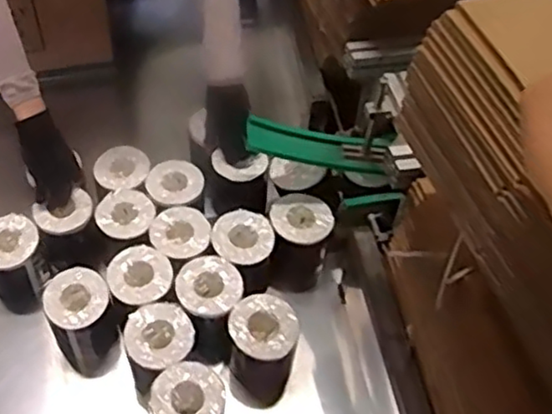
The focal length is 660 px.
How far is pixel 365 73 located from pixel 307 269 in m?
0.322

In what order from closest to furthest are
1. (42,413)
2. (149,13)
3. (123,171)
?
1. (42,413)
2. (123,171)
3. (149,13)

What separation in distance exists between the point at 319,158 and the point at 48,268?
0.459 m

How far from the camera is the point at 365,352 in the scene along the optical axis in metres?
1.040

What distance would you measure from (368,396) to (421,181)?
33.7 centimetres

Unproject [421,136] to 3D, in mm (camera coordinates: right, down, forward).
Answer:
(146, -75, 721)

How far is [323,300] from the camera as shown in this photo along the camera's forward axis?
3.559 ft

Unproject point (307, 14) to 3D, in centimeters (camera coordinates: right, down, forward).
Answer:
(5.6, -35.0, 120.3)

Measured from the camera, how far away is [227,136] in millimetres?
1115

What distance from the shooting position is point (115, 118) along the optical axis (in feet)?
4.442

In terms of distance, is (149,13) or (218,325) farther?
(149,13)

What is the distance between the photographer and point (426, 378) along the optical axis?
847 millimetres

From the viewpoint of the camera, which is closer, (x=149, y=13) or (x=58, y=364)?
(x=58, y=364)

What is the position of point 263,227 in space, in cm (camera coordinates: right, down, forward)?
(-2.3, 3.0, 102.5)

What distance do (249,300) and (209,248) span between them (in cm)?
10.2

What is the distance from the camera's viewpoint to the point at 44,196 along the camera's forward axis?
101.3 cm

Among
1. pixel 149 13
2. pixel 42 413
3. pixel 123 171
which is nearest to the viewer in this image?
pixel 42 413

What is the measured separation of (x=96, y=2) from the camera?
4.077ft

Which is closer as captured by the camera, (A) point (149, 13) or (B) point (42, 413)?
(B) point (42, 413)

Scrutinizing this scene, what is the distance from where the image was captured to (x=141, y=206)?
3.380 ft

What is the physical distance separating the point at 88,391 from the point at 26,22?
27.62 inches

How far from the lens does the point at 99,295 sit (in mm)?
928

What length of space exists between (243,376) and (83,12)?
2.484 feet
